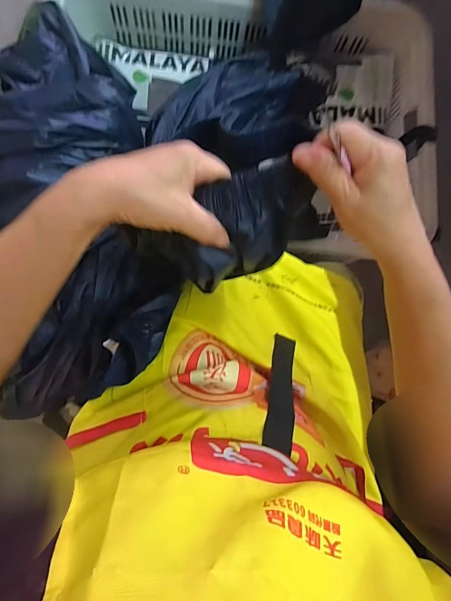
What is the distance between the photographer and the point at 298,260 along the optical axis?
56.2cm

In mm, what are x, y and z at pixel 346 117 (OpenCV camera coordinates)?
(279, -423, 808)

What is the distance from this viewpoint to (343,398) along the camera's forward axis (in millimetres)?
481

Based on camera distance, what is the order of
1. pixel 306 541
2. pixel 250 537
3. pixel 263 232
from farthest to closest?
pixel 263 232, pixel 306 541, pixel 250 537

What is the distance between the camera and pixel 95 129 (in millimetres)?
474

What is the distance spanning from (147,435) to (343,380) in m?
0.281

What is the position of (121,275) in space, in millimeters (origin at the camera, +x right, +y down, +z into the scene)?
(-158, -38, 532)

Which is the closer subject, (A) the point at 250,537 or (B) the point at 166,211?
(A) the point at 250,537

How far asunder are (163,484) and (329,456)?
0.236 m

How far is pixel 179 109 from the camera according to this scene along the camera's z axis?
609 mm

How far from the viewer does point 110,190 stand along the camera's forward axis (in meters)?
0.242

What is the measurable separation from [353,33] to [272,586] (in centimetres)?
105.0

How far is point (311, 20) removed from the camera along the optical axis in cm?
75.7

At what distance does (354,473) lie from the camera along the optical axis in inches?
17.57

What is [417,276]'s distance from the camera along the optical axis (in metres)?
0.269

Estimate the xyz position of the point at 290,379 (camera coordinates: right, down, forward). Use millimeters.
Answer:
(85, 104, 460)

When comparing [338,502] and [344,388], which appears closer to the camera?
[338,502]

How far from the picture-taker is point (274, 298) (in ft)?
1.751

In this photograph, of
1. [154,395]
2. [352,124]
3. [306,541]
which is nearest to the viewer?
[306,541]

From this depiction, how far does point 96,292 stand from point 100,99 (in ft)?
0.884

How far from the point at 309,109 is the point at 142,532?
0.814 meters

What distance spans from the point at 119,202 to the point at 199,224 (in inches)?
2.39
